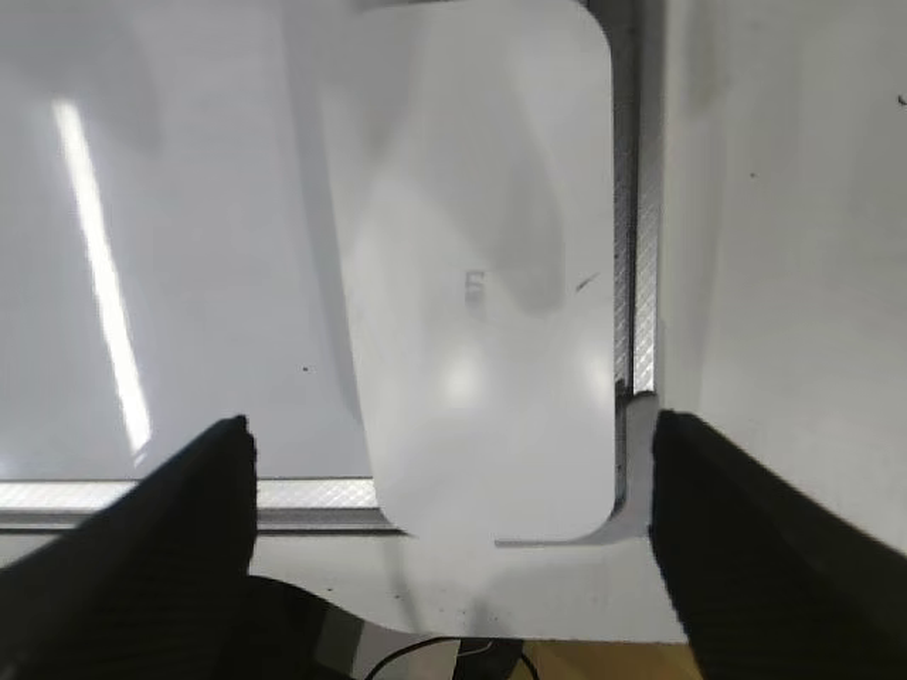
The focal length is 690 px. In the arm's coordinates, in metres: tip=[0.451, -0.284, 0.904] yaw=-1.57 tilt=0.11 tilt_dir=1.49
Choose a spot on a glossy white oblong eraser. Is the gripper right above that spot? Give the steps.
Glossy white oblong eraser: at (475, 271)
Going straight down, the gripper lands at: (468, 338)
Gap right in the picture ≈ 0.001 m
Gap up in the picture ≈ 0.016 m
Picture right, in the arm's axes = (cos(yaw), sin(yaw)) = (cos(-1.57), sin(-1.57)) = (0.001, -1.000)
Picture up, in the arm's axes = (-sin(yaw), cos(yaw)) = (1.000, 0.001)
Move = gap right × picture right + gap up × picture up = 0.001 × (0.001, -1.000) + 0.016 × (1.000, 0.001) = (0.016, -0.001) m
Target = tip + move = (0.451, -0.284) + (0.016, -0.001) = (0.467, -0.285) m
Length of the move = √(0.016² + (-0.001)²) = 0.016 m
Lined up (within 0.02 m)? 0.016 < 0.02, so yes
